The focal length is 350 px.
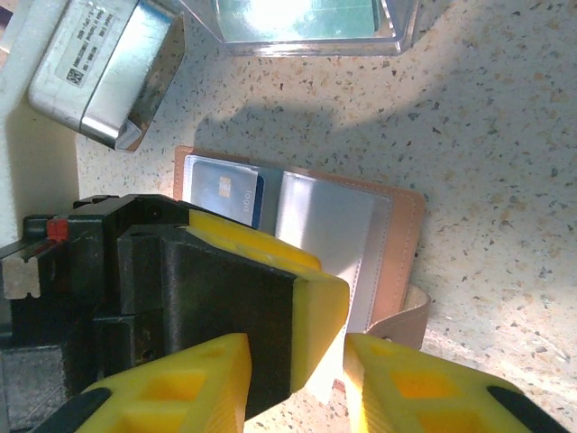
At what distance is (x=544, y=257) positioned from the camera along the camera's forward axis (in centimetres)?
13.3

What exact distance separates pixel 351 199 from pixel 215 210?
0.080m

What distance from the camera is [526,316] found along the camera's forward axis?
0.138 metres

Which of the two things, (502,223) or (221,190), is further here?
(221,190)

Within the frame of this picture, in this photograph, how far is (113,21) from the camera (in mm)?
94

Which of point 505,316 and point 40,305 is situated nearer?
point 40,305

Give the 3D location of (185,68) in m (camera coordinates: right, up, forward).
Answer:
(-0.066, 0.097, 0.223)

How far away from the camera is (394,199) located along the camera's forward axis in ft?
0.525

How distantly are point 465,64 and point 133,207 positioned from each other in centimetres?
14.0

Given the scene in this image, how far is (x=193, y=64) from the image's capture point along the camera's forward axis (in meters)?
0.219

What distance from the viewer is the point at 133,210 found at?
129 mm

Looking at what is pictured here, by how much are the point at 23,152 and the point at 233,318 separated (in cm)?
7.8

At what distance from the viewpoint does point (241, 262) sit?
3.57 inches

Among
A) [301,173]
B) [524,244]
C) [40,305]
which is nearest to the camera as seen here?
[40,305]

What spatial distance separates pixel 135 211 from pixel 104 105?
1.81 inches

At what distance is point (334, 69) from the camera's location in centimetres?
16.9

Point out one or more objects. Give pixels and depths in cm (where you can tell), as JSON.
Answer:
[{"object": "card holder", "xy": [405, 244], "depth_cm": 15.8}, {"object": "rigid clear plastic box", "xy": [306, 18]}, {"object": "blue credit card", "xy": [226, 193], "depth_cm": 19.8}]

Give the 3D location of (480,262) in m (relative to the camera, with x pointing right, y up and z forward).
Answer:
(0.079, -0.018, 0.145)
